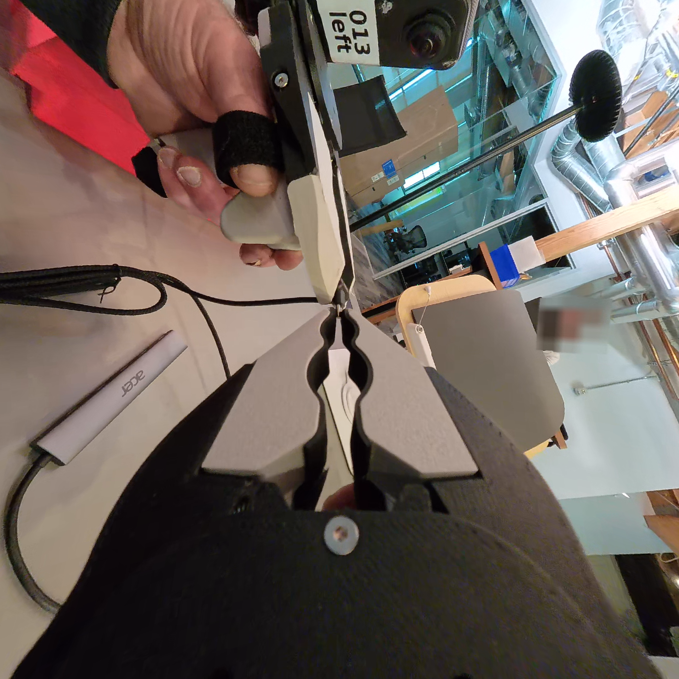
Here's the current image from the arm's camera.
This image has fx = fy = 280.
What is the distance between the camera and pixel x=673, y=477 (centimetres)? About 348.1 centimetres
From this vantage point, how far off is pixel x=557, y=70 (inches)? About 99.9 inches
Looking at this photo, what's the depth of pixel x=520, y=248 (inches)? About 63.3 inches
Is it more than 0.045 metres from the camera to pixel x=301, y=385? Yep
